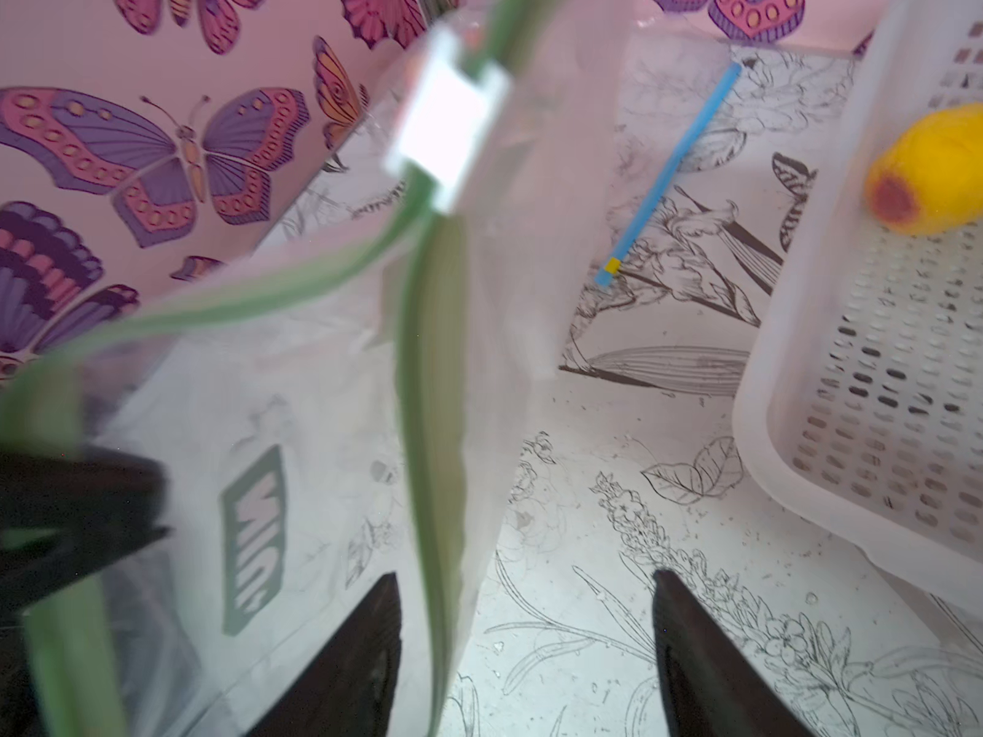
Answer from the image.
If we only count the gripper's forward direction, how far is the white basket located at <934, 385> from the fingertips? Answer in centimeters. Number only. 16.9
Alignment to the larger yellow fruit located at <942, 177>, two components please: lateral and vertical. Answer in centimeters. right: 25.0; up: 6.9
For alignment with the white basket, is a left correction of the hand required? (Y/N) N
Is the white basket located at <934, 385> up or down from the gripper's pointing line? down
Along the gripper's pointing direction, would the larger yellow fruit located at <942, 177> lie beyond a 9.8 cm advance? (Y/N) Y
